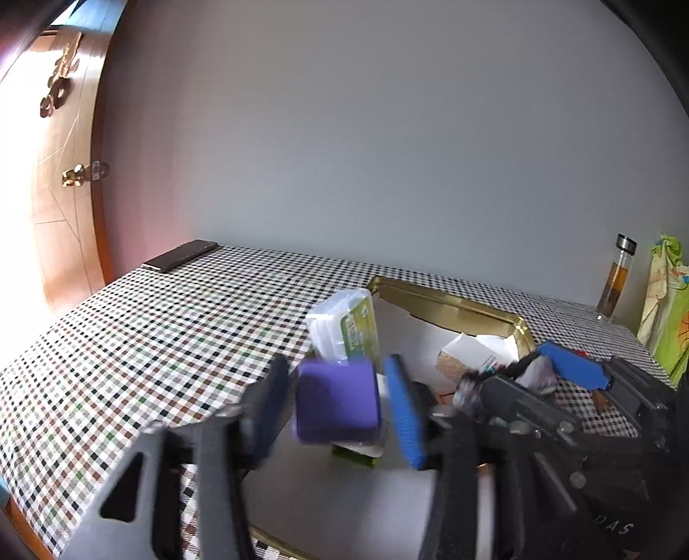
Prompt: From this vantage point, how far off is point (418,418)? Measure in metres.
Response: Approximately 0.073 metres.

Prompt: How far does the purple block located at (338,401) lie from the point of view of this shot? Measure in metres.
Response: Roughly 0.098 metres from the viewpoint.

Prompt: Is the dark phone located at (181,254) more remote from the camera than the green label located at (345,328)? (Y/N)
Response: Y

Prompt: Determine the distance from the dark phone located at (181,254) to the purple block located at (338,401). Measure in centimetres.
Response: They're about 47.2 centimetres apart.

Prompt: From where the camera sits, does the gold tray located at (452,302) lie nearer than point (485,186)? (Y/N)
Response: Y

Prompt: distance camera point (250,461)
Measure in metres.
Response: 0.064 metres, roughly.

